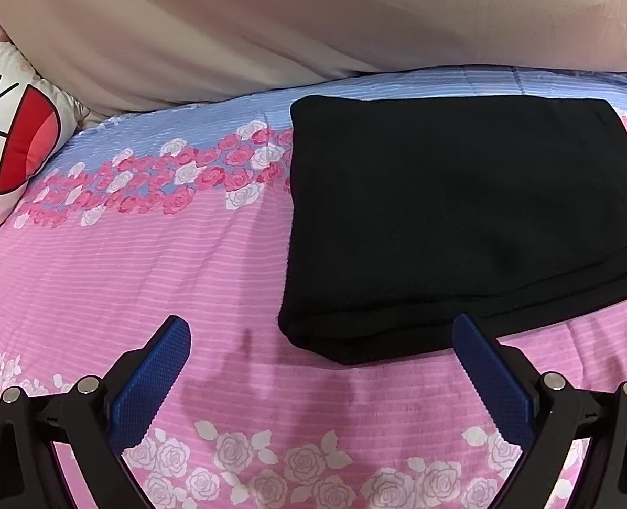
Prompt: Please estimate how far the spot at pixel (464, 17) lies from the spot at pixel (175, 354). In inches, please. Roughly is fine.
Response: 13 inches

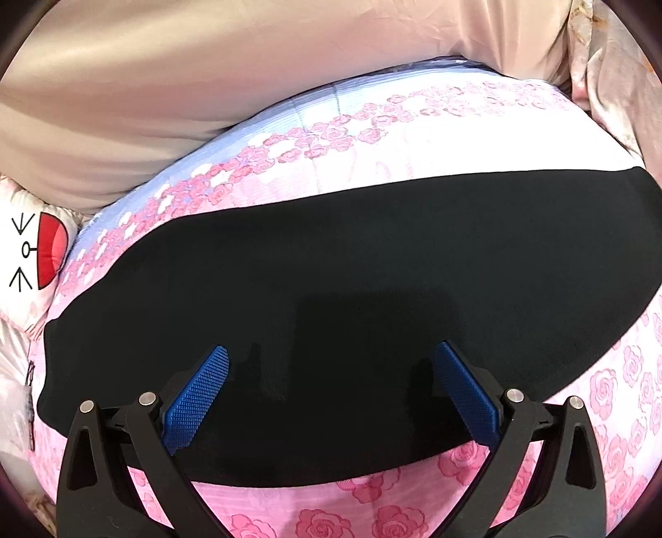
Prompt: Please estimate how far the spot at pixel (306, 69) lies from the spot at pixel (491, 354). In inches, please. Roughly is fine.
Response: 15 inches

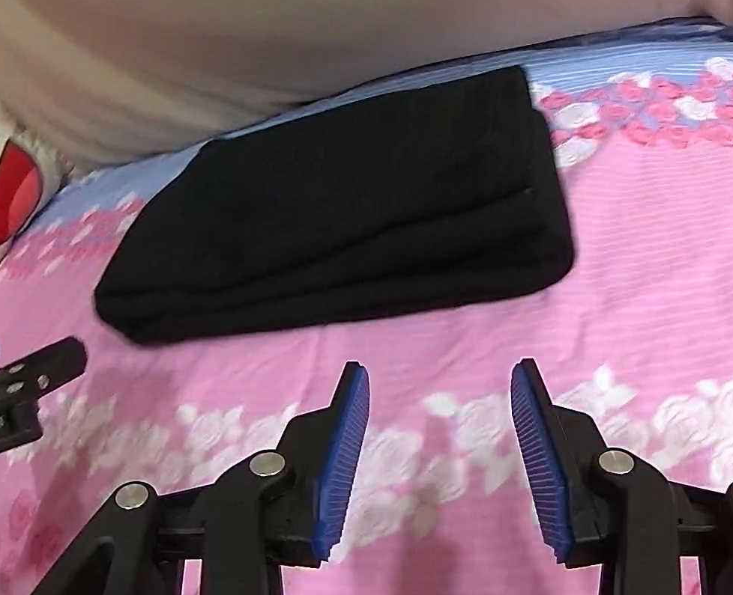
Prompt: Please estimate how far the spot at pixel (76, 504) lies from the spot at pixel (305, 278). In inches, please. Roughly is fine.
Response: 8 inches

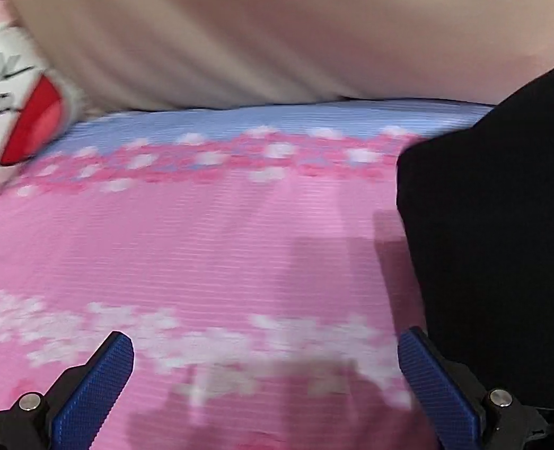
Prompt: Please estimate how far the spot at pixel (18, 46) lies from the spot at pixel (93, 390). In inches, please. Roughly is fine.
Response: 24 inches

